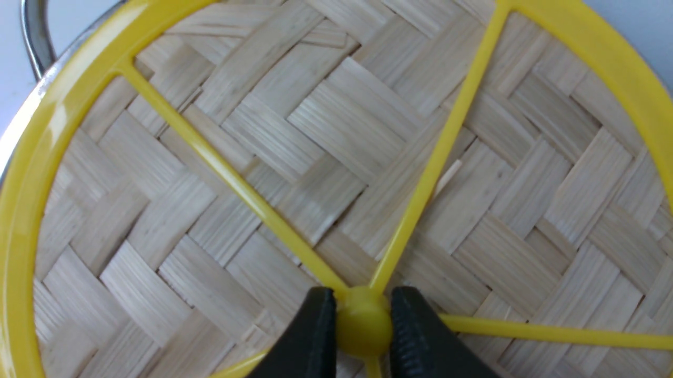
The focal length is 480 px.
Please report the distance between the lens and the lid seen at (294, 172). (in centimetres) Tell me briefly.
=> The camera is separated from the lid seen at (294, 172) by 13.0 centimetres.
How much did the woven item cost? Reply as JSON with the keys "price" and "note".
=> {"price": null, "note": "The price can't be told from the photo."}
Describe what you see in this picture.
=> Two dark gripper fingers are at a yellow ball in the middle of a round woven item with a yellow rim and yellow spokes.
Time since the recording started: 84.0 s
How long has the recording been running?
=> The recording has been running for 84.0 s.
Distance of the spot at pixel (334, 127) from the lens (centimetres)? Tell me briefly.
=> Along the camera's viewing axis, the spot at pixel (334, 127) is 13.0 centimetres out.
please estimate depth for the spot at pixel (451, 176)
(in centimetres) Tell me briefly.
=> Relative to the camera, the spot at pixel (451, 176) sits at a depth of 12.8 centimetres.
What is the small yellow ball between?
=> The small yellow ball is between the two dark gripper fingers.
